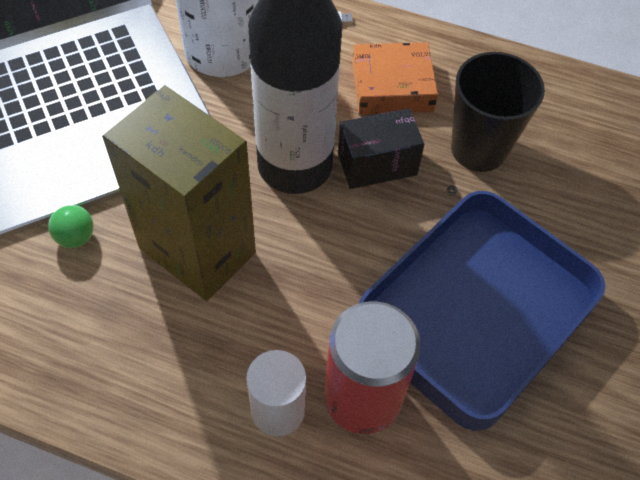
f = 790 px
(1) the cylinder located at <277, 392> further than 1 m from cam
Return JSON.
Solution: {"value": false}
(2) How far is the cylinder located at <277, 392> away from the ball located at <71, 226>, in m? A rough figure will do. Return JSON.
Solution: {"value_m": 0.26}
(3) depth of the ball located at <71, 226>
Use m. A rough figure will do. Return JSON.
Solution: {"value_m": 0.71}
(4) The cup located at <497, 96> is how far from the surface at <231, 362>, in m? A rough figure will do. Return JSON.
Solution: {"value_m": 0.37}
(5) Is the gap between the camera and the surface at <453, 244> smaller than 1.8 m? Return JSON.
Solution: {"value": true}
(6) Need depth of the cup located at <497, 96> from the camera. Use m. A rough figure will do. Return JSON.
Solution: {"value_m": 0.79}
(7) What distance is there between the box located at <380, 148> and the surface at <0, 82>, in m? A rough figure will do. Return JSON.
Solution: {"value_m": 0.40}
